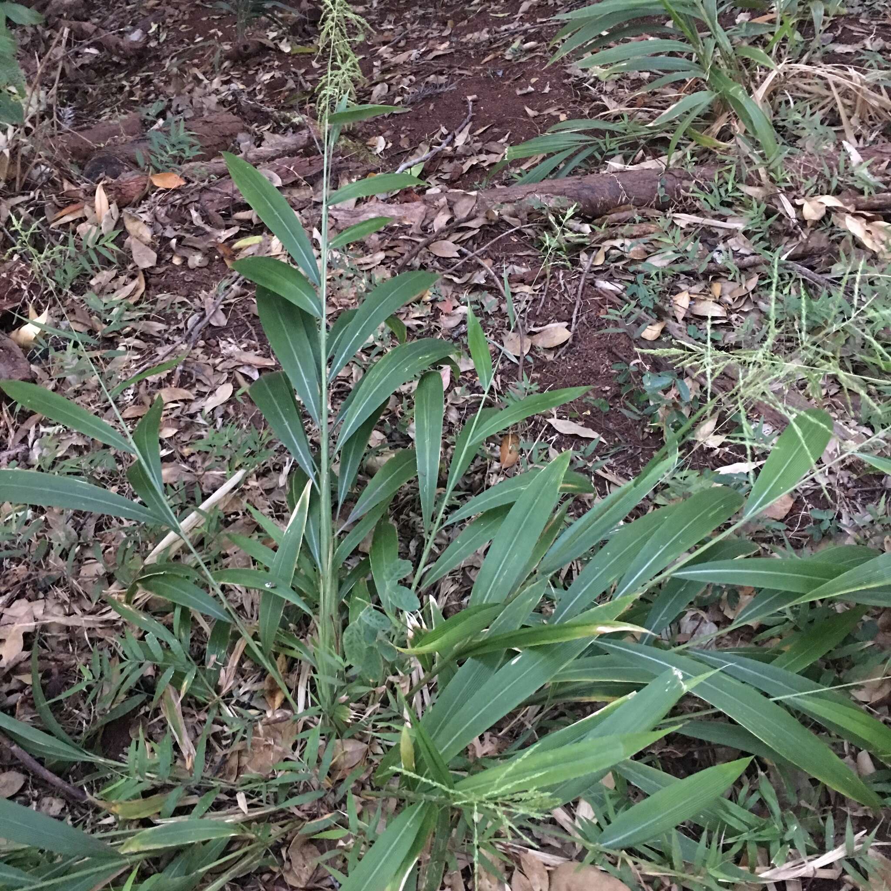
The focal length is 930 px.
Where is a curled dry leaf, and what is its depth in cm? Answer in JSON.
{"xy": [139, 242], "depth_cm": 152.4}
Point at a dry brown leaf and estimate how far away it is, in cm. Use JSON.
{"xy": [177, 725], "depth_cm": 108.1}
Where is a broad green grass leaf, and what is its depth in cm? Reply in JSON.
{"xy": [755, 719], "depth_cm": 95.5}
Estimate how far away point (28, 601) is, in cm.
119.2
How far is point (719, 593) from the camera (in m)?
1.147
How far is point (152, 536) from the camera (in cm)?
122.5
